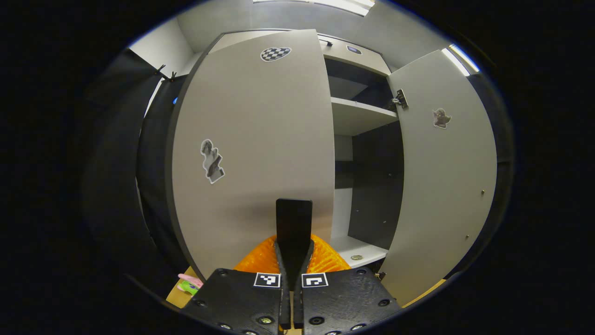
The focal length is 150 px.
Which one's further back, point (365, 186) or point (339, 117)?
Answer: point (365, 186)
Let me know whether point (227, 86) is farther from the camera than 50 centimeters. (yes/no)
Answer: No
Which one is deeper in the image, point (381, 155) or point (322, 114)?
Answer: point (381, 155)
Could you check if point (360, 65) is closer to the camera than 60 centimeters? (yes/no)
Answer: Yes
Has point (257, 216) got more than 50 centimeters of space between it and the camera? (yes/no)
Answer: No
